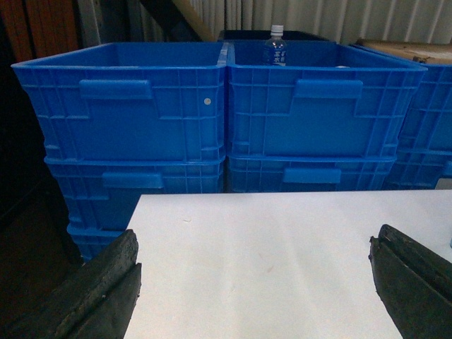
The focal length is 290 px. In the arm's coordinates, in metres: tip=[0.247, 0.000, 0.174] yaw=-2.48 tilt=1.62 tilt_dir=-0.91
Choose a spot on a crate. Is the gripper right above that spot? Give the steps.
Crate: pixel (124, 102)
Where the gripper would land: below the image
Offset right in the image ~ -0.166 m
Offset up in the image ~ 0.357 m
Image right, in the arm's axes = (cos(yaw), sin(yaw)) = (cos(-2.48), sin(-2.48)) = (-0.789, -0.614)
Image up, in the arm's axes = (-sin(yaw), cos(yaw)) = (0.614, -0.789)
Move = offset right * image right + offset up * image up = -0.166 * (-0.789, -0.614) + 0.357 * (0.614, -0.789) = (0.350, -0.180) m
New position = tip + move = (0.247, 0.000) + (0.350, -0.180) = (0.597, -0.180) m
Distance to move = sqrt(0.350**2 + (-0.180)**2) = 0.394 m
Lined up (within 0.02 m)? 0.394 >= 0.02, so no
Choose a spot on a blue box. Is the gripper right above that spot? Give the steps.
Blue box: pixel (250, 174)
Where the gripper would land: below the image
Offset right in the image ~ 0.031 m
Offset up in the image ~ 0.394 m
Image right, in the arm's axes = (cos(yaw), sin(yaw)) = (cos(-2.48), sin(-2.48)) = (-0.789, -0.614)
Image up, in the arm's axes = (-sin(yaw), cos(yaw)) = (0.614, -0.789)
Move = offset right * image right + offset up * image up = 0.031 * (-0.789, -0.614) + 0.394 * (0.614, -0.789) = (0.217, -0.330) m
New position = tip + move = (0.247, 0.000) + (0.217, -0.330) = (0.464, -0.330) m
Distance to move = sqrt(0.217**2 + (-0.330)**2) = 0.395 m
Lined up (within 0.02 m)? 0.395 >= 0.02, so no
